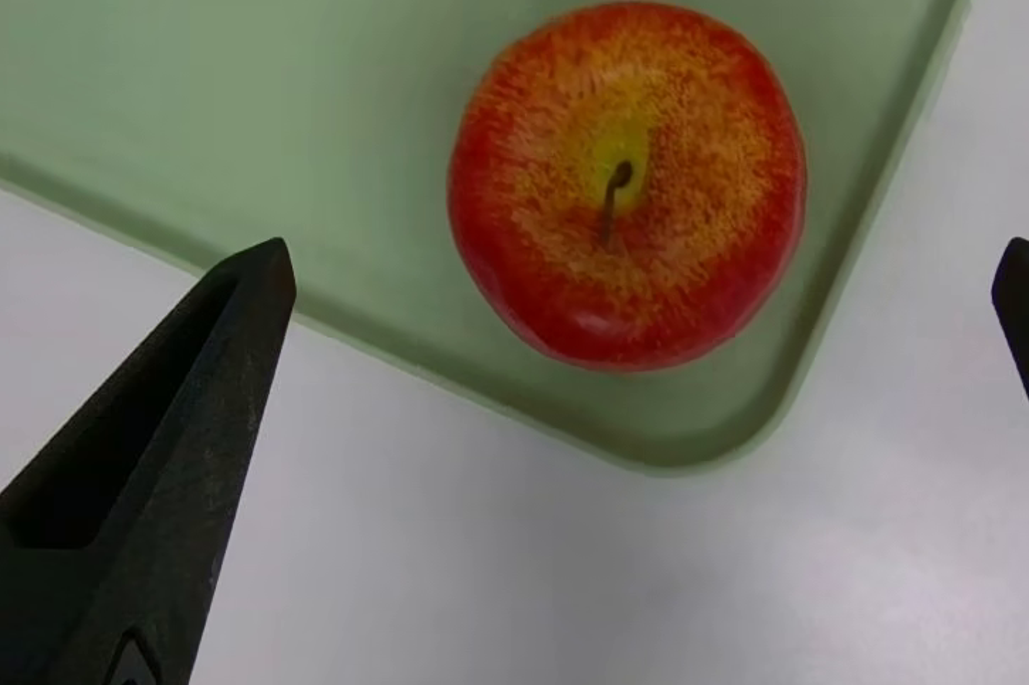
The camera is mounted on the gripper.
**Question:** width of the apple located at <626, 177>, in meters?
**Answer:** 0.070 m

